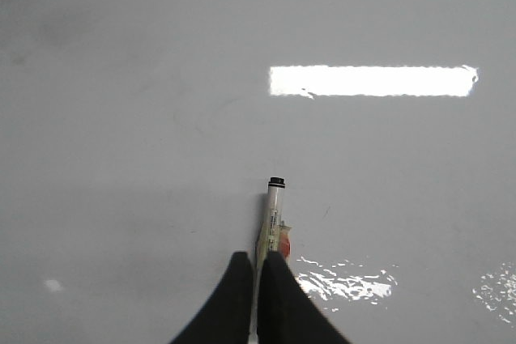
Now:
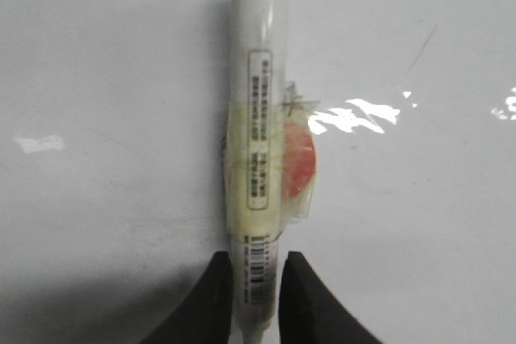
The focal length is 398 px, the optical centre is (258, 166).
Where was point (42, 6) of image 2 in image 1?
[205, 189]
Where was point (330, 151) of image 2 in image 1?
[295, 247]
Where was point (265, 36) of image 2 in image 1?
[275, 205]
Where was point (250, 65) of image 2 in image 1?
[271, 213]
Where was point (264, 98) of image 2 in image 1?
[274, 222]
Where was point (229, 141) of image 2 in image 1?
[262, 234]
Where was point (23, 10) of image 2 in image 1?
[199, 190]
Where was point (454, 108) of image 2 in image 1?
[340, 236]
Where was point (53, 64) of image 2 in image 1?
[204, 207]
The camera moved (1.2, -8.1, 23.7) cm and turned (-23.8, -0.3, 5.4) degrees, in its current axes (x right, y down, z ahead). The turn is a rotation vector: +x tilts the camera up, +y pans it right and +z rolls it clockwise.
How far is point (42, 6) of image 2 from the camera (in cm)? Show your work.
In image 1: (205, 189)
Lens distortion: small
Corrected for the turn = (205, 189) rotated by (23.8, 0.3, -5.4) degrees = (198, 23)
Parallax in x = 198 - 42 = 156 px
Pixels from centre = 198 - 258 = -60 px
Depth = (focal length · move right - pixels from centre · move ahead) / parallax = (398 · 1.2 - (-60) · 23.7) / 156 = (477.6 - (-1422)) / 156 = 1899.6 / 156 = 12.2 cm
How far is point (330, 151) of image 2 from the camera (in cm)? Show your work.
In image 1: (295, 247)
Lens distortion: small
Corrected for the turn = (295, 247) rotated by (23.8, 0.3, -5.4) degrees = (297, 75)
Parallax in y = 75 - 151 = -76 px
Pixels from centre = 75 - 166 = -91 px
Depth = (focal length · move down - pixels from centre · move ahead) / parallax = (398 · (-8.1) - (-91) · 23.7) / (-76) = (-3223.8 - (-2156.7)) / (-76) = -1067.1 / (-76) = 14.0 cm
